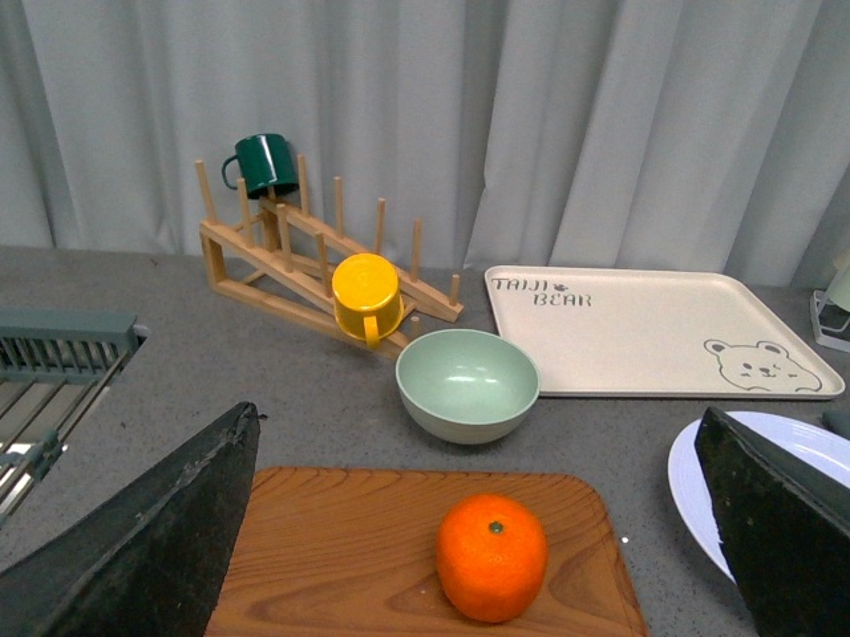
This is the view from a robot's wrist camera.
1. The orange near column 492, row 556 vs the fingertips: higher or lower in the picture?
lower
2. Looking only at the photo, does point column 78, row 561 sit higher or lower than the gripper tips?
lower
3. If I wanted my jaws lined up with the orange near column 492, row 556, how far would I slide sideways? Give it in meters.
right: 0.031 meters
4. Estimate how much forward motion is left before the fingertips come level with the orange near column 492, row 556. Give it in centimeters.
12.8 centimeters
